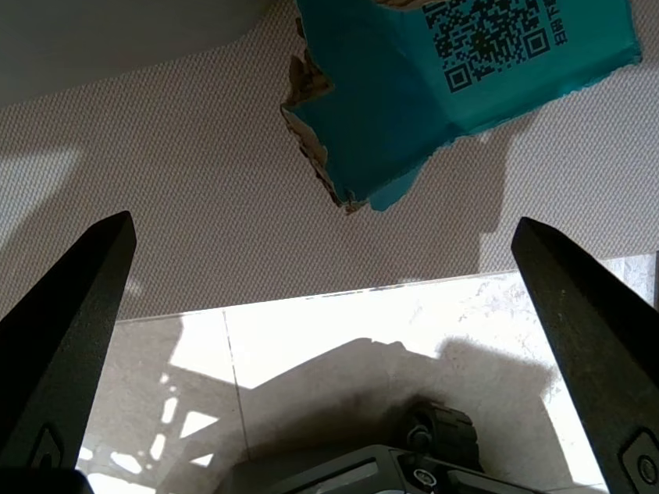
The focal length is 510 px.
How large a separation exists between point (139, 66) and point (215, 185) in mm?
50

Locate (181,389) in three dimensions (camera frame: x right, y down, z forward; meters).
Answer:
(-0.207, 0.198, 0.686)

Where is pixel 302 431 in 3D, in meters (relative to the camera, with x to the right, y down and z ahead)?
(-0.039, 0.262, 0.715)

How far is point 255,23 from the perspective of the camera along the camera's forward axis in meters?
0.175

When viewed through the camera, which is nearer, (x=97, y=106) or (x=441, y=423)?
(x=97, y=106)

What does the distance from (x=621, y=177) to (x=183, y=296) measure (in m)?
0.179

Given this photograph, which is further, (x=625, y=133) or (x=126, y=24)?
(x=625, y=133)

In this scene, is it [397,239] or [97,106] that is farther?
[397,239]

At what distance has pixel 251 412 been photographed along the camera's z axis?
0.702 m

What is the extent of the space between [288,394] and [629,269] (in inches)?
18.99

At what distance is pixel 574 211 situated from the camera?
209mm

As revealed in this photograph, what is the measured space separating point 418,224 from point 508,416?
24.60 inches

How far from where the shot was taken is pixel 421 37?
0.169m

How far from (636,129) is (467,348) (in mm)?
535

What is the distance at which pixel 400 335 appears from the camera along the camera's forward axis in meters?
0.690

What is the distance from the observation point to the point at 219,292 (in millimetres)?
198

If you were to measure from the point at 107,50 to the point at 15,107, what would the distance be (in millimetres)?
41

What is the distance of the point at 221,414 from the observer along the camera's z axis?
0.699 meters

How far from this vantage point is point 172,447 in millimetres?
707

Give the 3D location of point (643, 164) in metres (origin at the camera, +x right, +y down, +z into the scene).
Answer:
(0.121, -0.032, 0.207)

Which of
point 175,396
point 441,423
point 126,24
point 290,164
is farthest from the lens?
point 175,396

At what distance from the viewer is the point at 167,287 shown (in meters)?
0.196

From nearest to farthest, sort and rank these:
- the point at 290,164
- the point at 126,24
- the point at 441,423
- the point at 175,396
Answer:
the point at 126,24
the point at 290,164
the point at 441,423
the point at 175,396
